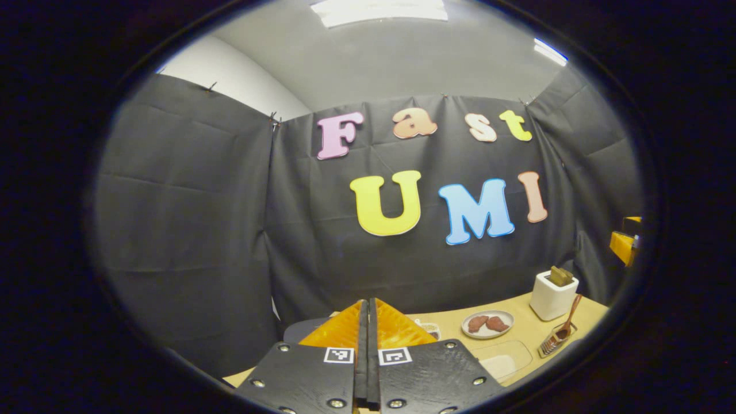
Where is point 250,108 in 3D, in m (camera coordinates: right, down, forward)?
(-0.907, -0.884, 0.997)

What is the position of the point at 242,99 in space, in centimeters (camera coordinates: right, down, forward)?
(-143.4, -142.7, 137.1)

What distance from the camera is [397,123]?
39.74 inches

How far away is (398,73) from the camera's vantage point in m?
1.986

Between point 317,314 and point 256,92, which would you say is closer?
point 317,314

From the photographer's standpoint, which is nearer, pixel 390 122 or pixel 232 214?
pixel 232 214

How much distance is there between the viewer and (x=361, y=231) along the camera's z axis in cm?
88.9

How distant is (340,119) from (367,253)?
99.0 centimetres

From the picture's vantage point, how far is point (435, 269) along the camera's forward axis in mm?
780

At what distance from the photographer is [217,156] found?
73.6 centimetres

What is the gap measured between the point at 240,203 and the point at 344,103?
284.8 centimetres

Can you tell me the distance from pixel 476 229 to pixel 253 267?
118.4 cm

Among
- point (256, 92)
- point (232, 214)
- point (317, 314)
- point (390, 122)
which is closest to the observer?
point (232, 214)

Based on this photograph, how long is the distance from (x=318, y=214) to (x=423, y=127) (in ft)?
2.733

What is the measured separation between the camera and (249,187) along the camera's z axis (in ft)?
3.132

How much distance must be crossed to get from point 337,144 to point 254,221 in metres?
0.740

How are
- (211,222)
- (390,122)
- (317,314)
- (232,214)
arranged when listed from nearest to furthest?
(211,222), (232,214), (317,314), (390,122)

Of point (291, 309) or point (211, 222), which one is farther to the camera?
point (291, 309)

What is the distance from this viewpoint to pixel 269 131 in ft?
3.947

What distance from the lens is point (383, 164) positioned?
962mm

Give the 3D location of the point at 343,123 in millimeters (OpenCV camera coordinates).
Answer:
(-163, -656, 1119)

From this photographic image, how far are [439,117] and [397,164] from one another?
47.4cm

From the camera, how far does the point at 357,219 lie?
907mm
